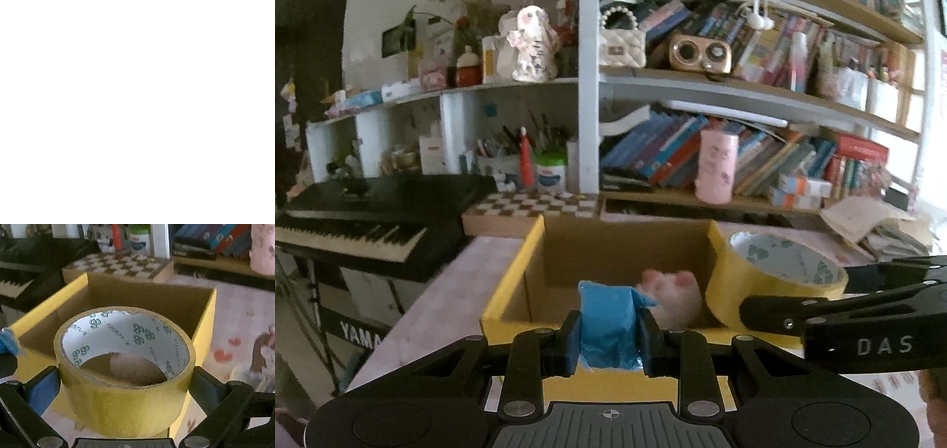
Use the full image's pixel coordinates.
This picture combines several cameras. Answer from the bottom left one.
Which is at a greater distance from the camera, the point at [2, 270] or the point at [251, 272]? point at [2, 270]
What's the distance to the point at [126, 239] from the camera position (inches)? 33.3
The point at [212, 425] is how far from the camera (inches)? 2.6
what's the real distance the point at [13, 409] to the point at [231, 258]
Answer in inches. 27.5
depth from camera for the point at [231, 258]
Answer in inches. 25.6
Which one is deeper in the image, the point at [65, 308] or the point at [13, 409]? point at [65, 308]
